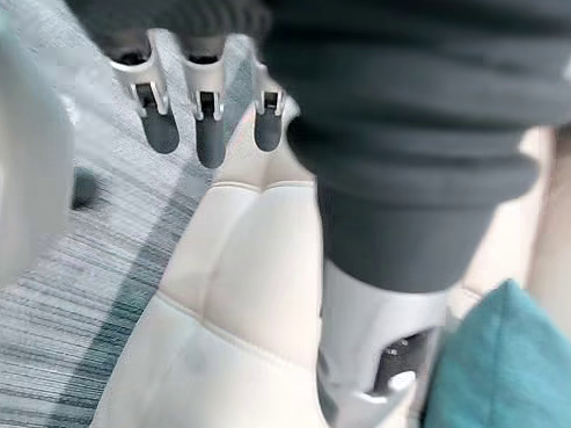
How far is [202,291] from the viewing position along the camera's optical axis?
446 mm

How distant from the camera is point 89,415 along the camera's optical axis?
58.4 cm

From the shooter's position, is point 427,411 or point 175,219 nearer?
point 427,411

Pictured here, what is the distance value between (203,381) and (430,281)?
0.363m

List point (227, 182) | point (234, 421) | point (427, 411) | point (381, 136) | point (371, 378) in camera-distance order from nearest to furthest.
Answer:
point (381, 136), point (371, 378), point (234, 421), point (427, 411), point (227, 182)

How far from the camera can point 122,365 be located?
1.710ft

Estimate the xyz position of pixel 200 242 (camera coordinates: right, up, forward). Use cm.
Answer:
(-13.1, -4.3, 52.6)

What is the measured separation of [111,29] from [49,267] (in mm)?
581

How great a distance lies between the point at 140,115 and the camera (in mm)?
144

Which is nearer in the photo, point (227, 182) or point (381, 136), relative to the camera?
point (381, 136)

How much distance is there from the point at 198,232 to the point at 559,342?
0.471m

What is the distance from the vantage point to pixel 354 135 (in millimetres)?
61

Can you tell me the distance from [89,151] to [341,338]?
0.611 m

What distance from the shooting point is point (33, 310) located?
526mm

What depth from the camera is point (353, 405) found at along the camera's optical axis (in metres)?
0.091

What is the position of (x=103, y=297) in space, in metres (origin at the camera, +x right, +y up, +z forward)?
(-0.319, -0.145, 0.592)

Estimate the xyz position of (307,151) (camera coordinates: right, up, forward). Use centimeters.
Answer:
(0.4, 1.2, 6.7)

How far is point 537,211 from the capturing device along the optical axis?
30.23 inches

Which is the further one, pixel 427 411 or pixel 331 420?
pixel 427 411

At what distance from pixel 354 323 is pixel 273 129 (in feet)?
0.343

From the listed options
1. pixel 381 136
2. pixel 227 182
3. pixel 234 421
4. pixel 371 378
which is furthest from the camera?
pixel 227 182

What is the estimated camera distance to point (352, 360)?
8.3cm

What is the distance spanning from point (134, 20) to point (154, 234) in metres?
0.612
